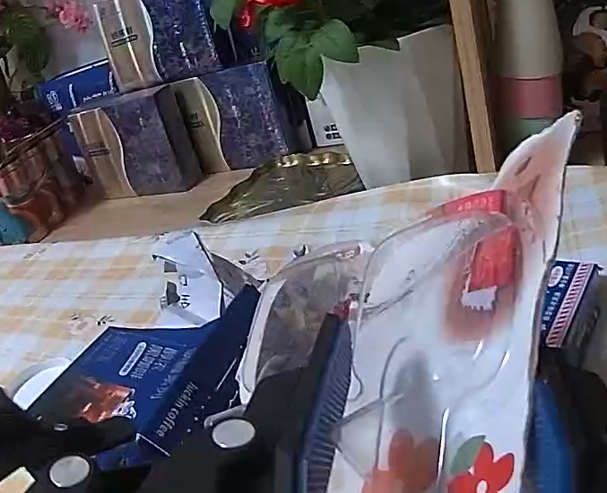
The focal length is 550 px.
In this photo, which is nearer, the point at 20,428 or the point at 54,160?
the point at 20,428

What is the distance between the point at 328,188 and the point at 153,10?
15.23 inches

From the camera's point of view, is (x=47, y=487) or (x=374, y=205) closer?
(x=47, y=487)

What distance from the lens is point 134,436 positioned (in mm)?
261

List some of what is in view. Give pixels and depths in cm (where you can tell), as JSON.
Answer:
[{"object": "flowered blister package", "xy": [429, 480]}, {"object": "blue coffee box", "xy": [142, 388], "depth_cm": 30.4}, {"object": "small blue packet", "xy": [571, 300], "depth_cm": 29.0}]

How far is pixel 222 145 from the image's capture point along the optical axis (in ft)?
2.84

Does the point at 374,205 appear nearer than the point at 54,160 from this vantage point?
Yes

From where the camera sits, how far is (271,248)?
54.5cm

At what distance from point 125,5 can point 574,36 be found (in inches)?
25.71

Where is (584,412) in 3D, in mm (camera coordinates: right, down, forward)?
(43, 28, 77)

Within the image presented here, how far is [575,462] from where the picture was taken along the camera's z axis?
6.9cm

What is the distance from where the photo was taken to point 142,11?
0.77 meters

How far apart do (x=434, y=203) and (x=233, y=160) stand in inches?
17.10

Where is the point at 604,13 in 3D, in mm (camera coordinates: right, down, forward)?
(361, -286, 561)

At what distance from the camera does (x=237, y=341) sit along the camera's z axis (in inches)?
13.35

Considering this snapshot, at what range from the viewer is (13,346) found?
51.2 cm

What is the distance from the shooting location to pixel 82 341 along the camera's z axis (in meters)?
0.48

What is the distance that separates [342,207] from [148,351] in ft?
0.98
